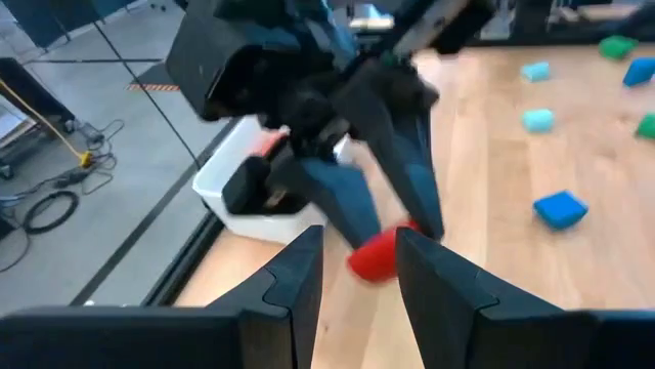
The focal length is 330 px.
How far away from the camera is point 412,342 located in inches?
11.17

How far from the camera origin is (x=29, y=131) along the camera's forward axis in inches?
91.74

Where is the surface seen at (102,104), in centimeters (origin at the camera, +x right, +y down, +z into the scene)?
(-191.5, -70.5, 277.0)

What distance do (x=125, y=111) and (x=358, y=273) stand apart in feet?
9.936

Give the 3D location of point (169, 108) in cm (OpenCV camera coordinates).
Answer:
(-122.6, -60.7, 252.0)

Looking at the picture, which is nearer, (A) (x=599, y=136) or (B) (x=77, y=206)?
(A) (x=599, y=136)

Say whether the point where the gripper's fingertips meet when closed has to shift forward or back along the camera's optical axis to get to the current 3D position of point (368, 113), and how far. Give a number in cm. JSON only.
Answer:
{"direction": "forward", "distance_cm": 3.9}

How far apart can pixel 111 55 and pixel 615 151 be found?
4443 millimetres

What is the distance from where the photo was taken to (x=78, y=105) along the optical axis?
284.6cm

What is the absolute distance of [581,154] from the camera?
0.403 metres

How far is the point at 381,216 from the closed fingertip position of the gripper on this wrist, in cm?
28.4

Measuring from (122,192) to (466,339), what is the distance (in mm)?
2182

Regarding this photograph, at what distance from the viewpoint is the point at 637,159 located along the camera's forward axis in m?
0.384

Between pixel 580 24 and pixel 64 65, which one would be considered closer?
pixel 580 24

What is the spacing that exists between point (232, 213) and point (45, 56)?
499.8cm

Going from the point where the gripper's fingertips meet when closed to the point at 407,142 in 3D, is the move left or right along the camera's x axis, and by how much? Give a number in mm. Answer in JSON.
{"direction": "right", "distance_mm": 26}

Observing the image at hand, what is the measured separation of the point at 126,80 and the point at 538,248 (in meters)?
3.597

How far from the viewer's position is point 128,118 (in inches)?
98.95

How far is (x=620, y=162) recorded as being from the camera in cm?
38.4

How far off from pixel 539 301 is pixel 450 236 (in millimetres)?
307

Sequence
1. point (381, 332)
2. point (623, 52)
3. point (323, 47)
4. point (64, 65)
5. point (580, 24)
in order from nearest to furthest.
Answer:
point (323, 47) < point (381, 332) < point (623, 52) < point (580, 24) < point (64, 65)

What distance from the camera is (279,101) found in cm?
17.7

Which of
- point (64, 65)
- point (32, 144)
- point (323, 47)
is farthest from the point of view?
point (64, 65)

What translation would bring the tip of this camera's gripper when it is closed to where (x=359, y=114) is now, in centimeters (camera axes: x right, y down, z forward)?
(0.3, -5.2, 4.1)

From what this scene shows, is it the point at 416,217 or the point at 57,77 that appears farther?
the point at 57,77

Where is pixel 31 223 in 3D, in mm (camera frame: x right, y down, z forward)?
(-1651, 199, 1814)

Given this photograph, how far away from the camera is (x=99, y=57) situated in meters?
3.619
